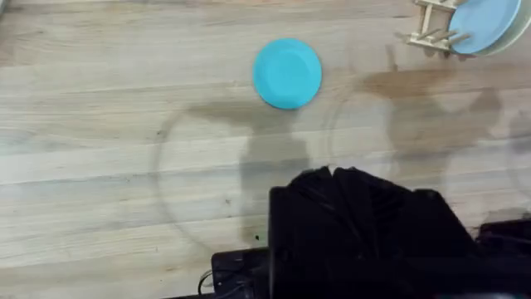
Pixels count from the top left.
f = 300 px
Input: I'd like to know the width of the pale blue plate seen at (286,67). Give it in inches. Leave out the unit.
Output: 4.5
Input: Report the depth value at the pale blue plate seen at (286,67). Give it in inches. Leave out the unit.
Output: 19.9
